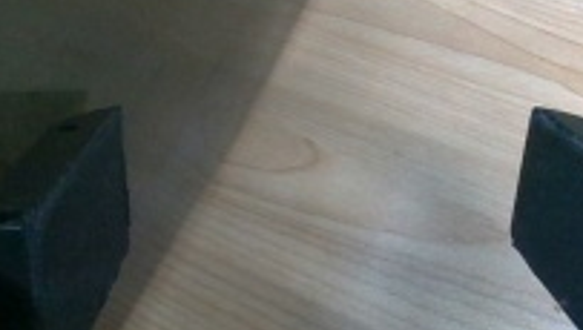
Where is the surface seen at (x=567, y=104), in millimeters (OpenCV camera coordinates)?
(76, -17, 175)

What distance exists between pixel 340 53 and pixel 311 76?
12 mm

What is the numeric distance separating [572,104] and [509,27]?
31 mm

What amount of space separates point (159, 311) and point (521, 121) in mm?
108

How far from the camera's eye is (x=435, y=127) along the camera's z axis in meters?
0.174

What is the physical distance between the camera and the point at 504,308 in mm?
149

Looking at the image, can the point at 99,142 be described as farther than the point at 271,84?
No

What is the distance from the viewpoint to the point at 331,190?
0.166 meters

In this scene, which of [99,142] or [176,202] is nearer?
[99,142]

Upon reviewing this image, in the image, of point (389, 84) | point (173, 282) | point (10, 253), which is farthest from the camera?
point (389, 84)

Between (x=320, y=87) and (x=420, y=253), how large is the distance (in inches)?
2.24

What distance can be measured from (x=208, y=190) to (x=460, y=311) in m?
0.070

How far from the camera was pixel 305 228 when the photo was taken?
0.162m

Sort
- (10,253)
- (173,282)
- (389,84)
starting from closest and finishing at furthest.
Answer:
1. (10,253)
2. (173,282)
3. (389,84)

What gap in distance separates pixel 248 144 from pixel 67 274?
10.3 centimetres

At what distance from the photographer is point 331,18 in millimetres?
196

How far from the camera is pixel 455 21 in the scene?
192 millimetres

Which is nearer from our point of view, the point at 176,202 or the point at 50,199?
the point at 50,199

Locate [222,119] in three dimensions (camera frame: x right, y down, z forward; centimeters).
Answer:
(-1.9, -1.3, 17.2)

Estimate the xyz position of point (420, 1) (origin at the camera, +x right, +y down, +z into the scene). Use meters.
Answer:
(0.041, -0.052, 0.197)

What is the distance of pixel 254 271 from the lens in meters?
0.157

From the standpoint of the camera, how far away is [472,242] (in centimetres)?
15.7

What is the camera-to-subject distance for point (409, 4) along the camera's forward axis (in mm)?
197
